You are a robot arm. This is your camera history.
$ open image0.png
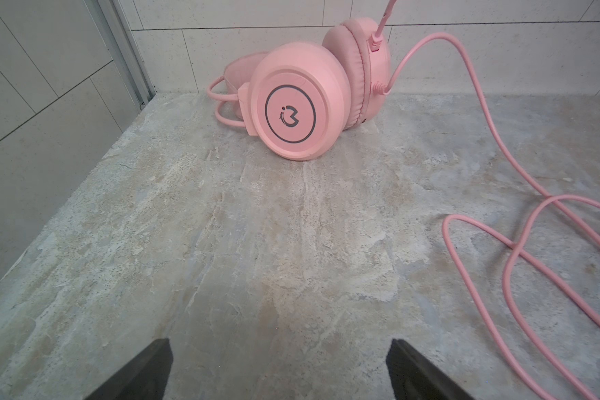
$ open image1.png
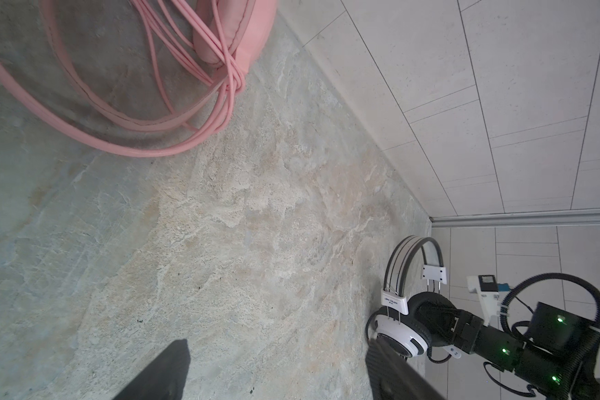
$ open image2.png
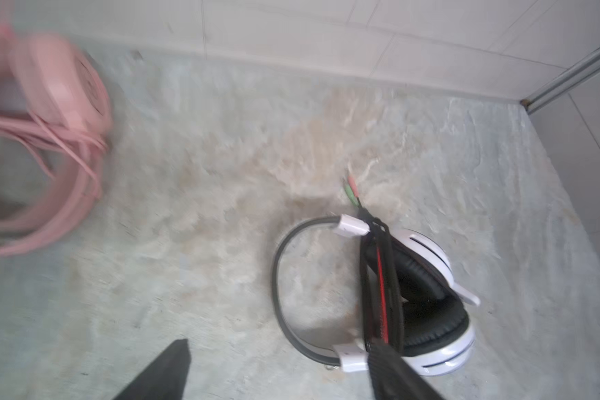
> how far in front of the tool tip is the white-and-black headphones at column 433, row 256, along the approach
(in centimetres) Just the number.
15.1
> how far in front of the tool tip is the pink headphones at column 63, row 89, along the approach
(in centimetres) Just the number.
19.5
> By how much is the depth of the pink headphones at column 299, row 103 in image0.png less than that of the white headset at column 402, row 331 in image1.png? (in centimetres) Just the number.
22.7
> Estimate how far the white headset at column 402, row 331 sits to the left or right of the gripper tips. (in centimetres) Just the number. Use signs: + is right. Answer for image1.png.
+23.9
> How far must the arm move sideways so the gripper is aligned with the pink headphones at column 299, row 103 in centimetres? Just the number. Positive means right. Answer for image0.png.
+2.2
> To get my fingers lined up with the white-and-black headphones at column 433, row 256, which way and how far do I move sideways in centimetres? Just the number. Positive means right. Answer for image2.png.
+18.0
